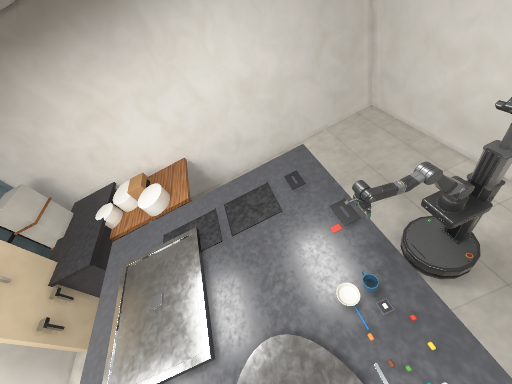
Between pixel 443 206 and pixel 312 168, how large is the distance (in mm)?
1043

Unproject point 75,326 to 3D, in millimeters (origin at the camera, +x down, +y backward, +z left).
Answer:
(1542, -2517, 2069)

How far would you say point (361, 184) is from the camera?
3.947 feet

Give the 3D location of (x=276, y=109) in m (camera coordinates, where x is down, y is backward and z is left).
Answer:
(-1.304, -3.470, -0.324)

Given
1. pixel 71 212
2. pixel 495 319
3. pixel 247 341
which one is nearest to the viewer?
pixel 247 341

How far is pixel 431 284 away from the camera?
6.624 ft

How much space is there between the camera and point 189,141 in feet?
11.183

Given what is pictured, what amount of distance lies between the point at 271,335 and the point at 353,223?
3.179 feet

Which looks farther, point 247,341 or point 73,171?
point 73,171

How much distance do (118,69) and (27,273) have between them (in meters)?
2.458

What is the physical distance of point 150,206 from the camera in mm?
2740

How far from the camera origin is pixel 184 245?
2.105 meters

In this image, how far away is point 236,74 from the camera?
2979 millimetres

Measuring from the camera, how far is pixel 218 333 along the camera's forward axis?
1525 millimetres

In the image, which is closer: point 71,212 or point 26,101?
point 26,101

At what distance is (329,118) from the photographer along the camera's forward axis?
12.660 feet

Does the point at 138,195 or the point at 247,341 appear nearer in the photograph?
the point at 247,341

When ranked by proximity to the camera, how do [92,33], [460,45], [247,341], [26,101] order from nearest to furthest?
[247,341], [460,45], [92,33], [26,101]

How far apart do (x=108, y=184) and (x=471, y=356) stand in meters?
4.263

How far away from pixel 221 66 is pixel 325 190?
2.149m

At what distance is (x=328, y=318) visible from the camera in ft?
4.413

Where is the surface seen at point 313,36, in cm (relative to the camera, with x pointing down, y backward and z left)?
(-208.4, -294.2, -77.1)

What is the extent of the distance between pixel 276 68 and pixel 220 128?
3.839 ft
